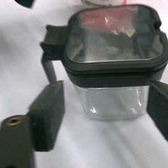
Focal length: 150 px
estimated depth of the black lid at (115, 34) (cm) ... 11.7
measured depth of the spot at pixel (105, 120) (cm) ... 16.5
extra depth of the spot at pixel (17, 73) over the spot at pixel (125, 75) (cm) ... 12.4
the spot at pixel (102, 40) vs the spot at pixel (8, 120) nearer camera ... spot at pixel (8, 120)
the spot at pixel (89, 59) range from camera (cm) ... 10.6
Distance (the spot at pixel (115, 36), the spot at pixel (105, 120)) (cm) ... 9.1
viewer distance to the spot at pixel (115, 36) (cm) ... 11.6
